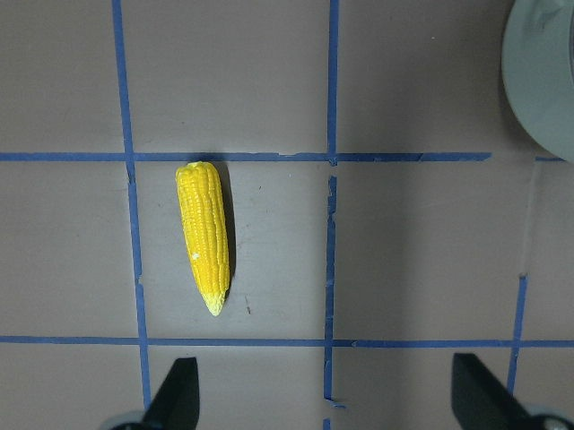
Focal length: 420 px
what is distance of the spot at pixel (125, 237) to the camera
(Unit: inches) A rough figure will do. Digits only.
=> 20
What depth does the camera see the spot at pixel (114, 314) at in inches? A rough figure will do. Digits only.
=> 21
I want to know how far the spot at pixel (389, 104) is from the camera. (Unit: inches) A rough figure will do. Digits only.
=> 19
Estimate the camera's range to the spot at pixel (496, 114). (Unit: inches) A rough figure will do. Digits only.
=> 19
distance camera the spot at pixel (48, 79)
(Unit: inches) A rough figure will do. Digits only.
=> 19
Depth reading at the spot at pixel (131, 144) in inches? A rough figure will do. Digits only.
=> 19
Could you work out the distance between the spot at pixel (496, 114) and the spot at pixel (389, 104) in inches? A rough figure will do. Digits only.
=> 5
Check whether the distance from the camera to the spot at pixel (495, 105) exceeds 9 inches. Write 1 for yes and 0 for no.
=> 1
